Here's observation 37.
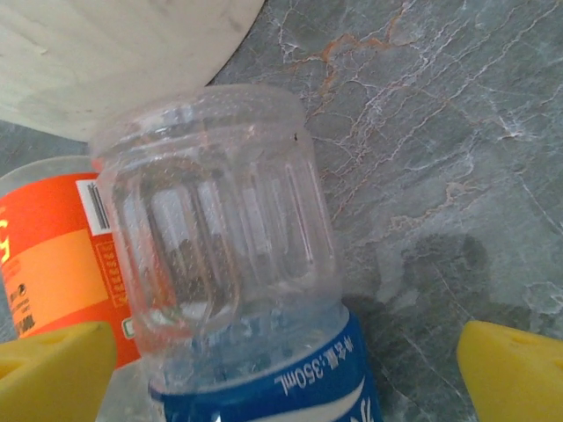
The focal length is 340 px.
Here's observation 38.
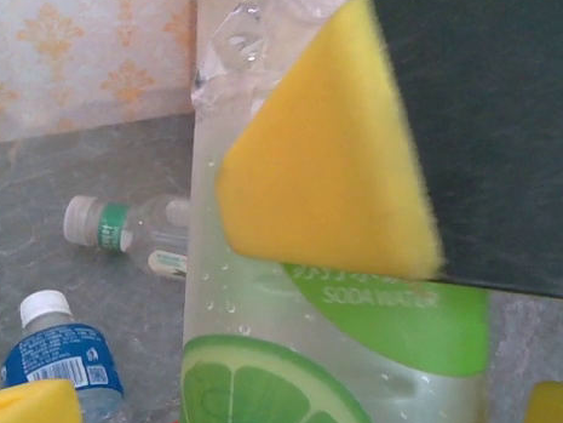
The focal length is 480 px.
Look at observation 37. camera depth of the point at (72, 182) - 5.2 in.
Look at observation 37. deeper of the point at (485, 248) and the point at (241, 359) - The point at (485, 248).
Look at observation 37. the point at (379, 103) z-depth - 5.6 in.
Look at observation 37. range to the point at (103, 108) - 6.4 in.
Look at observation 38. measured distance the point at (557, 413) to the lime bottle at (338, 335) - 1.7 in.
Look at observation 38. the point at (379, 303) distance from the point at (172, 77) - 21.4 in.
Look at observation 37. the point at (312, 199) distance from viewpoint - 5.7 in.
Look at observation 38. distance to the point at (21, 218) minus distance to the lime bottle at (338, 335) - 13.8 in.
